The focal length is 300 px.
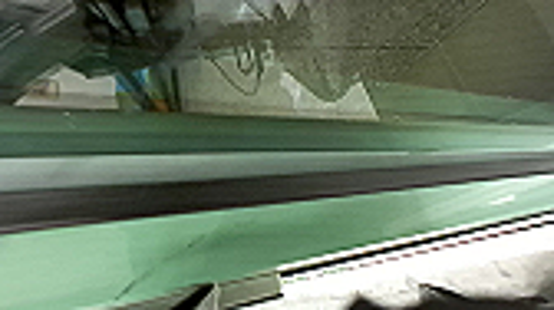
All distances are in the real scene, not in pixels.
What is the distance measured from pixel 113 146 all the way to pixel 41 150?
0.028 metres

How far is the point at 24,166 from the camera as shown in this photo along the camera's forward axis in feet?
0.423

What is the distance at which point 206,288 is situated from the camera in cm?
11.4

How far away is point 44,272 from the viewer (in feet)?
0.563

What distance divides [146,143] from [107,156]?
0.019m

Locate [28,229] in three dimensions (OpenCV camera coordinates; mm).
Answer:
(-113, 34, 135)

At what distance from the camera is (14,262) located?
152 mm

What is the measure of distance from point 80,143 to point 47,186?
2.8 cm

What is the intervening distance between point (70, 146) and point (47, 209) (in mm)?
33

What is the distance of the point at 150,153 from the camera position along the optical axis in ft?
0.494

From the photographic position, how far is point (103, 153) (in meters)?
0.142

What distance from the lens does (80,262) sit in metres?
0.173

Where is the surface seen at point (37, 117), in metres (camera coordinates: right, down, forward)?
(-0.106, -0.017, 0.132)

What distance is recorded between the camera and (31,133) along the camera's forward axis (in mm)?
128

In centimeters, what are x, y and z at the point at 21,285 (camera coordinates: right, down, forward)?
(-15.0, 7.7, 17.4)

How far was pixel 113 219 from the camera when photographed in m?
0.150

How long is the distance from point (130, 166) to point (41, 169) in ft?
0.119
